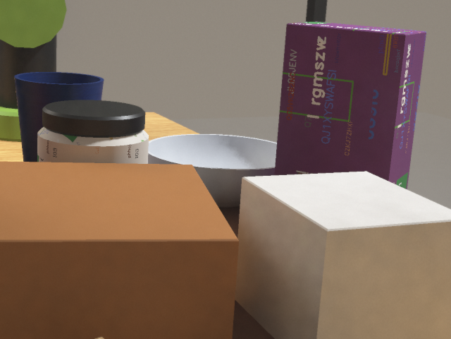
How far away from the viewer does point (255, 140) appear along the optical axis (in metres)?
0.79

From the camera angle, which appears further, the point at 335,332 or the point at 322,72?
the point at 322,72

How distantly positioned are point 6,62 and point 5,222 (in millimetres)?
558

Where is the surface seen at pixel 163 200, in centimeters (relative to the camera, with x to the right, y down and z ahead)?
(-3.7, 1.9, 46.9)

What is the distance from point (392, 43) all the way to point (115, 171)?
22.3 cm

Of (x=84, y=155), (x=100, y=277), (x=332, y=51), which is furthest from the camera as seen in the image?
(x=332, y=51)

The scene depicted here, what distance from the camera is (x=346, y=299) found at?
0.41 m

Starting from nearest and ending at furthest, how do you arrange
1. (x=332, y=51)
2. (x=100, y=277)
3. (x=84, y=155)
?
(x=100, y=277), (x=84, y=155), (x=332, y=51)

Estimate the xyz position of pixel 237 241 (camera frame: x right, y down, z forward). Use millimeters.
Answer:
(6, 38, 409)

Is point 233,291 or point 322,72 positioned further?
point 322,72

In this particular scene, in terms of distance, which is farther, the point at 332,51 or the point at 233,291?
the point at 332,51

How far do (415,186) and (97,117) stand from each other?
12.263 ft

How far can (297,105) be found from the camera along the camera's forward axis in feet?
2.03

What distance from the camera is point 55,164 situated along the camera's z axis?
53.8 centimetres

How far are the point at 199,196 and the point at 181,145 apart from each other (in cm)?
30.8

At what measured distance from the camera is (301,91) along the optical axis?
24.22 inches

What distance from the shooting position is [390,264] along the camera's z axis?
0.42 m

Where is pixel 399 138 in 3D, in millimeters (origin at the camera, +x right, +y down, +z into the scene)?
(134, -24, 604)

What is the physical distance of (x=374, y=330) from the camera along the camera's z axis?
42.5cm

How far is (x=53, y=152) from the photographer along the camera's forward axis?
55.9cm

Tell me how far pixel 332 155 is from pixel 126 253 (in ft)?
0.85

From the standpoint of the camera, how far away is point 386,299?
0.42m

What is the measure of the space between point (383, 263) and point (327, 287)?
1.38 inches
